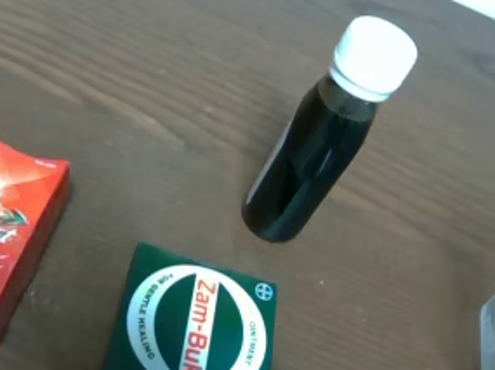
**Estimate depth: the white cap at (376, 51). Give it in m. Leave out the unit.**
0.218

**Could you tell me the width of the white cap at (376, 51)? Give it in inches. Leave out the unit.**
1.1

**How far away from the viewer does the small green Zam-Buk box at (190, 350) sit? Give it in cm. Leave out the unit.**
21.1

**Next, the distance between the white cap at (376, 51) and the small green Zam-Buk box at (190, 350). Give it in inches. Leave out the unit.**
5.3

